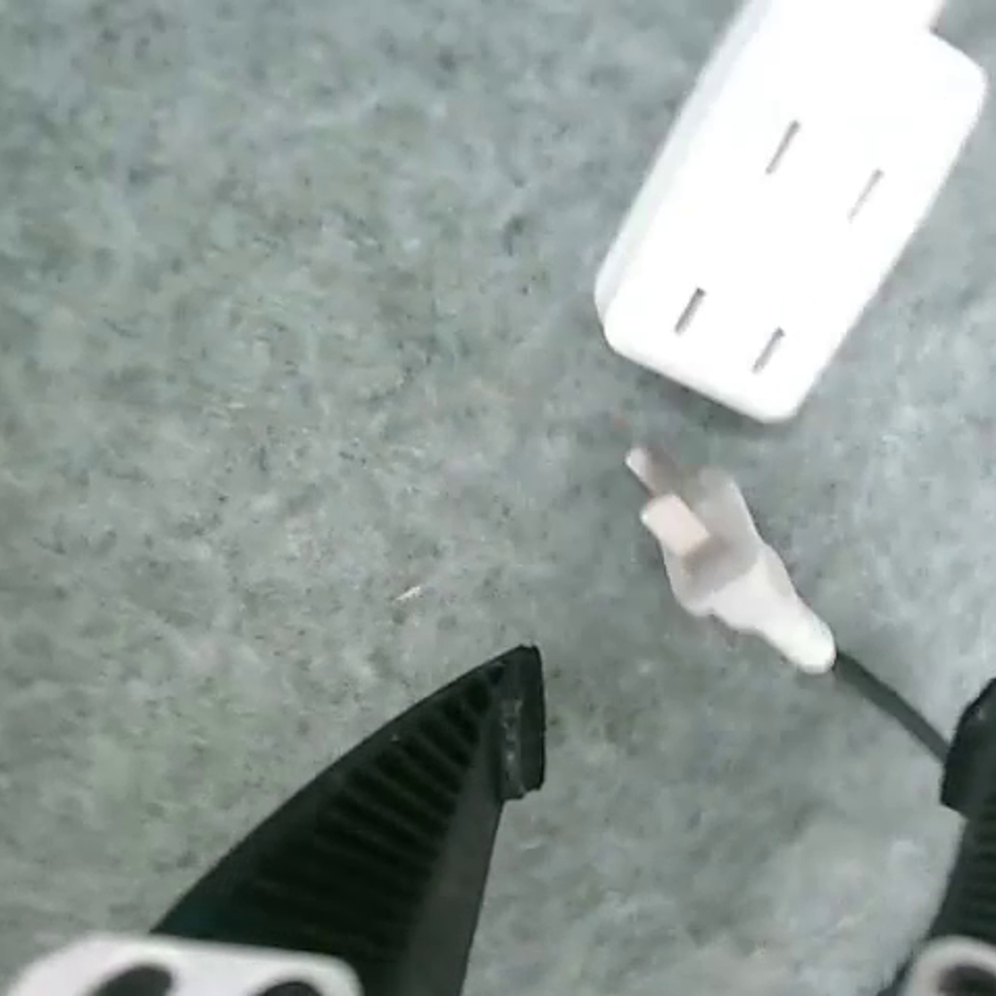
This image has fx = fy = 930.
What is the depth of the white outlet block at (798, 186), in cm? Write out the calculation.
Physical span ~ 3.3 cm
Edge pixels: (675, 122), (905, 243)
Span in the image = sqrt((905 - 675)**2 + (243 - 122)**2) = 260 px
Distance from the camera = focal length * physical span / span in the image = 930 * 3.3 / 260 = 11.8 cm
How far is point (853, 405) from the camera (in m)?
0.15
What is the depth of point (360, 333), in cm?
13.4
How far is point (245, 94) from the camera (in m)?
0.12
